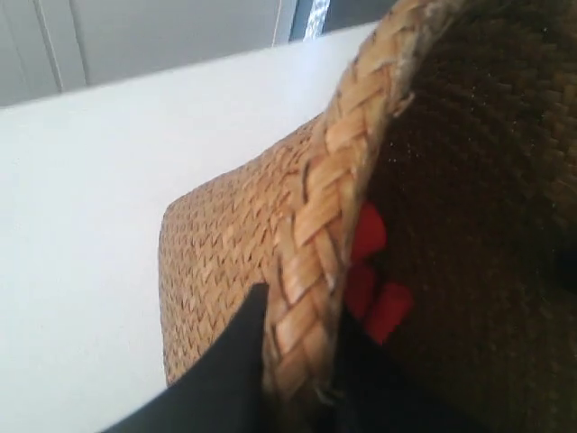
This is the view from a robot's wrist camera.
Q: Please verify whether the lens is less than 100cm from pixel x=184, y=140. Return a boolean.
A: True
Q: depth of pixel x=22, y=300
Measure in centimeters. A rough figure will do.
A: 42cm
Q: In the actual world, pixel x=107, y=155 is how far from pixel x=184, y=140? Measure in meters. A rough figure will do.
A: 0.10m
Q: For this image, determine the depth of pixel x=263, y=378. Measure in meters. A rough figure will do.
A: 0.07m
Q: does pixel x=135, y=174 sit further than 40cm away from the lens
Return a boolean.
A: True
